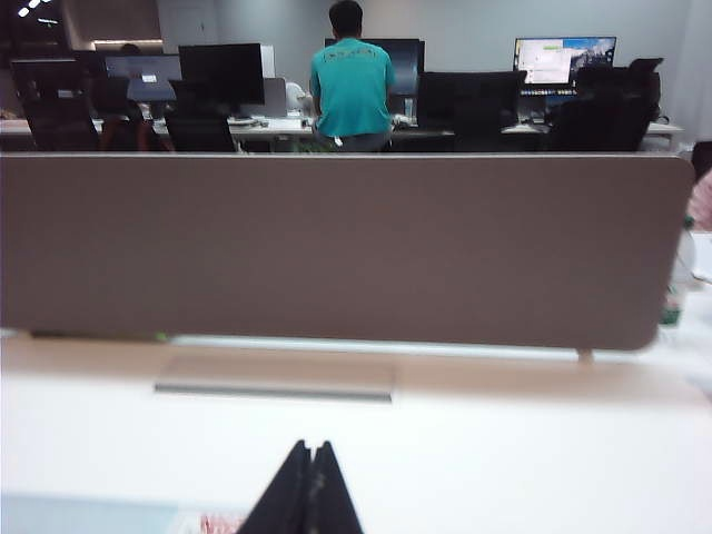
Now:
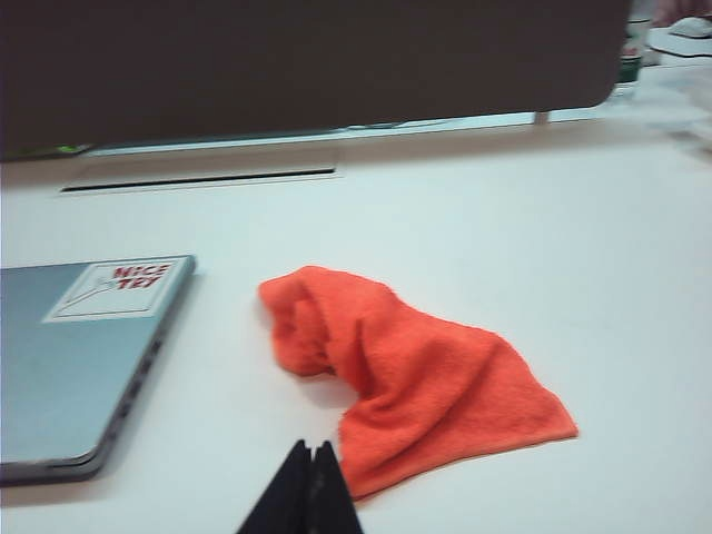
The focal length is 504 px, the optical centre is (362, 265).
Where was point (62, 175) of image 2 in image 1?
[152, 365]
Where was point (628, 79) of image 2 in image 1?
[670, 321]
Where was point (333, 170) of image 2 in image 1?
[390, 396]
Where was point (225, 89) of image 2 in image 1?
[303, 306]
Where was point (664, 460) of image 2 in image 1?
out of view
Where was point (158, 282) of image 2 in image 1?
out of view
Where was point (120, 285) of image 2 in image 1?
out of view
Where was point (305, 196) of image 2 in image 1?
[364, 432]
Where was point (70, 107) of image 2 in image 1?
[170, 306]
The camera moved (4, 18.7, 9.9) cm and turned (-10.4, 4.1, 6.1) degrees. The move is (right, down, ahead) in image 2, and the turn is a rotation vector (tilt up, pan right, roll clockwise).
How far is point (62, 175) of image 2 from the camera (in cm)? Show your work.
In image 1: (152, 365)
Lens distortion: small
Without the rotation = (152, 365) rotated by (10.4, -4.1, -6.1) degrees = (121, 298)
Disparity in y = 298 - 175 = 123 px
Pixels from centre = 298 - 265 = 33 px
Depth = (focal length * move down - pixels from centre * move ahead) / disparity = (504 * 18.7 - 33 * 9.9) / 123 = (9424.8 - 326.7) / 123 = 9098.1 / 123 = 74.0 cm
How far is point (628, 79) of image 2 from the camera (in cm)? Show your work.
In image 1: (670, 321)
Lens distortion: small
Without the rotation = (670, 321) rotated by (10.4, -4.1, -6.1) degrees = (622, 199)
Disparity in y = 199 - 79 = 120 px
Pixels from centre = 199 - 265 = -66 px
Depth = (focal length * move down - pixels from centre * move ahead) / disparity = (504 * 18.7 - (-66) * 9.9) / 120 = (9424.8 - (-653.4)) / 120 = 10078.2 / 120 = 84.0 cm
